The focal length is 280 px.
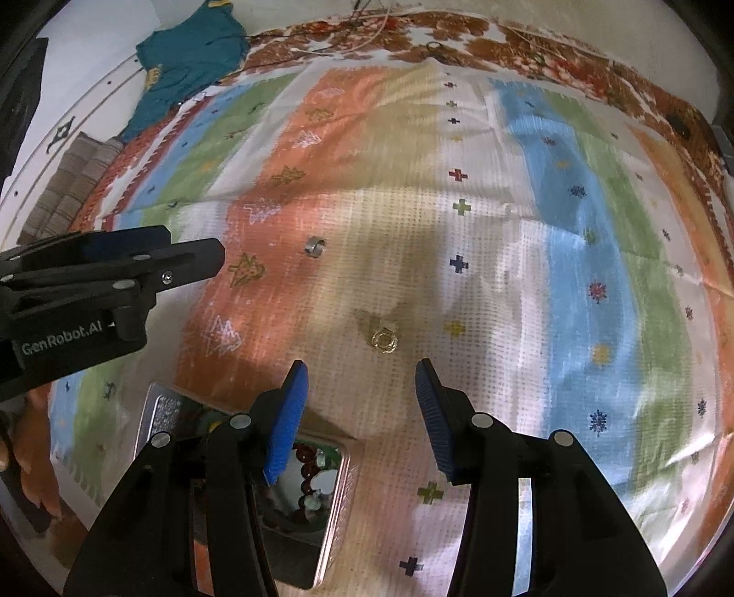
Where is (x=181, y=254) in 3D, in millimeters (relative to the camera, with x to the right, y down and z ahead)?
(-75, -19, 96)

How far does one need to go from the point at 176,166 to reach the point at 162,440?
464mm

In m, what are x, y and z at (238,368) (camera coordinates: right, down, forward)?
(-0.105, 0.056, 0.211)

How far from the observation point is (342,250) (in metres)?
0.24

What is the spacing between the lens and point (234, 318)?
0.746ft

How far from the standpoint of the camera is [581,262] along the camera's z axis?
0.21m

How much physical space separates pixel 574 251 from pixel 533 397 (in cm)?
14.3

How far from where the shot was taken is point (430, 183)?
0.841 ft

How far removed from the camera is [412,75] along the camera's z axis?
1.197 ft

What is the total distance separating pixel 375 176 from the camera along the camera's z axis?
0.850 ft

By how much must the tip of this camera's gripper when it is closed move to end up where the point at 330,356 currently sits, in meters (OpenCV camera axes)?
(-0.027, 0.005, 0.078)

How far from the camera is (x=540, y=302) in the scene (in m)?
0.20

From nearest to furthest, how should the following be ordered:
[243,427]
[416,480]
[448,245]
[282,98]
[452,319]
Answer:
[243,427] → [416,480] → [452,319] → [448,245] → [282,98]

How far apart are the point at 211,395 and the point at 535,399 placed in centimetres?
25.6

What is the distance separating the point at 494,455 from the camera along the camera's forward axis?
6.3cm

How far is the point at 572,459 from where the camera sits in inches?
2.16

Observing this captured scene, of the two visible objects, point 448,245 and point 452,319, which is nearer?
point 452,319

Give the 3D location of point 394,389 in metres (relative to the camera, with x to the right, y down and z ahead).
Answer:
(0.020, 0.062, 0.191)

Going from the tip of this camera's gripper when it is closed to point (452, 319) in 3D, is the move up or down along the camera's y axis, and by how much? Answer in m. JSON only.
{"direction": "up", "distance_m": 0.023}

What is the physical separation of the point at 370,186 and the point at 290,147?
151 millimetres

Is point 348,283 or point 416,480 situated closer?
point 416,480

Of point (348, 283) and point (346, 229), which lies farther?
point (346, 229)

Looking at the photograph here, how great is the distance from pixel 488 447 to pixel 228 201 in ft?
1.02

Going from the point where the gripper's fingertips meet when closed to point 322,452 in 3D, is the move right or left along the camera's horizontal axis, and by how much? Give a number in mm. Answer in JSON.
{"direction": "left", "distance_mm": 31}

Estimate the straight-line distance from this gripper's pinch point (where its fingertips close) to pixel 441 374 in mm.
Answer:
78

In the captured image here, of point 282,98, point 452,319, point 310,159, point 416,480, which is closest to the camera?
point 416,480

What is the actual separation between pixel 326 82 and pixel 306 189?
0.973 ft
